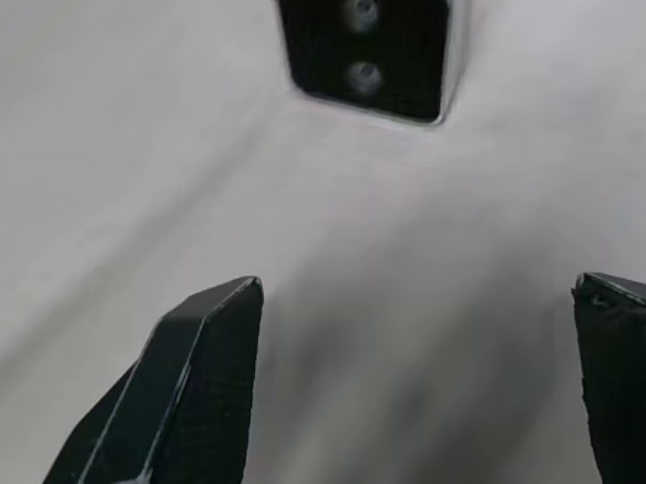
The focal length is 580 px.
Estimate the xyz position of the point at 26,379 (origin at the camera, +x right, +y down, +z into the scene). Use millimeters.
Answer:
(-61, 29, 122)

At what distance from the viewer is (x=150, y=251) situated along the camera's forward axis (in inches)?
5.36

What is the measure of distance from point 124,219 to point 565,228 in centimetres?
10.4

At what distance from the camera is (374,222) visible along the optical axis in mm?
134

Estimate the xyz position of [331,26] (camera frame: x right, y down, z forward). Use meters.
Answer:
(0.002, -0.051, 0.137)

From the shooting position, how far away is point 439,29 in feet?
0.42

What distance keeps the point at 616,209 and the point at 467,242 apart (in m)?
0.04

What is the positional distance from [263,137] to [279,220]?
2.8cm

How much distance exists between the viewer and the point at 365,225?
134mm

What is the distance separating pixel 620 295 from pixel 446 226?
0.05m

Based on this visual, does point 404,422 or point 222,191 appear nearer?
point 404,422

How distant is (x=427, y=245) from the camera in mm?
129

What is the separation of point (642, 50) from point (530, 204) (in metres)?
0.07

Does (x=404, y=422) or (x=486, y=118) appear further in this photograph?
(x=486, y=118)

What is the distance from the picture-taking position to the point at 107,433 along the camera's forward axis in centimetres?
6.2

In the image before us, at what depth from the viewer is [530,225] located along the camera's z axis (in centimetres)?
12.9

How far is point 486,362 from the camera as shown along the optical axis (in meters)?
0.11

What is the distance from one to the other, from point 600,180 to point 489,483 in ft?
0.25

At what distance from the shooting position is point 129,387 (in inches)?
2.62

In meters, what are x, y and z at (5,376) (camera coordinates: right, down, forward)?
(-0.066, 0.028, 0.123)
